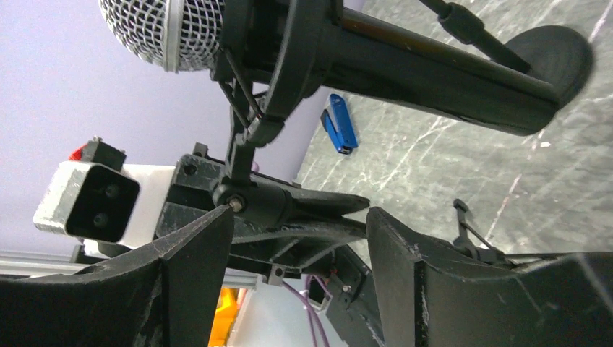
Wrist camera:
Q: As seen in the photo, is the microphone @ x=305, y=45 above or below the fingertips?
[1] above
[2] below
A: [1]
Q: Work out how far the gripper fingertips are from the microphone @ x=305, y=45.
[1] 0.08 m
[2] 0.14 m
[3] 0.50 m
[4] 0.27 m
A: [1]
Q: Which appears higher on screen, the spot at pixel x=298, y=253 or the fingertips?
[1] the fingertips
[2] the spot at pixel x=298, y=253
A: [1]
